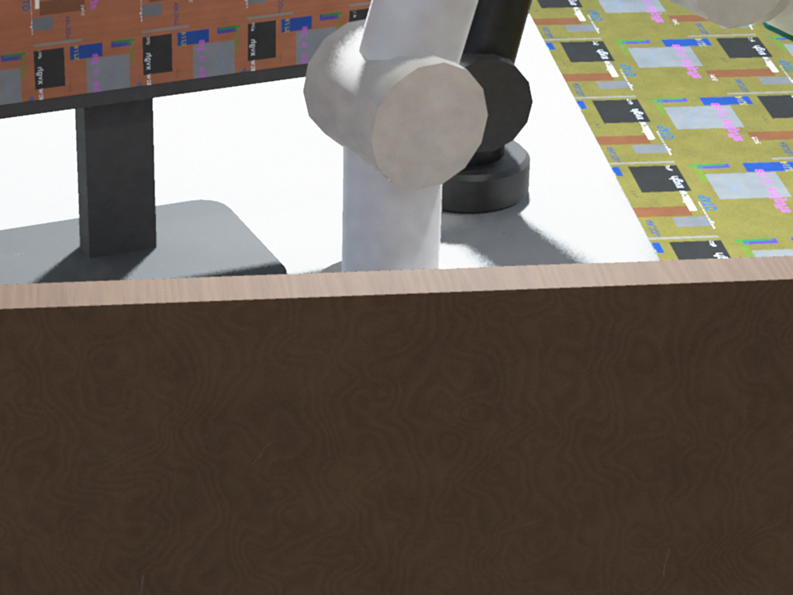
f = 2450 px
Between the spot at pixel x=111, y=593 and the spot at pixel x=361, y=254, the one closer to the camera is the spot at pixel x=111, y=593.
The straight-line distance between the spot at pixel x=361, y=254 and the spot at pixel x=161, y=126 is 0.46 m.
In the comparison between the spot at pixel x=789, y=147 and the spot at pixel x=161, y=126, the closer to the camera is the spot at pixel x=161, y=126.
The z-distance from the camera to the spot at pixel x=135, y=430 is 0.90 m.
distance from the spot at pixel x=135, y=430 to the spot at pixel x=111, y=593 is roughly 0.07 m
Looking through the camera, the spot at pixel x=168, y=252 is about 1.92 m away.
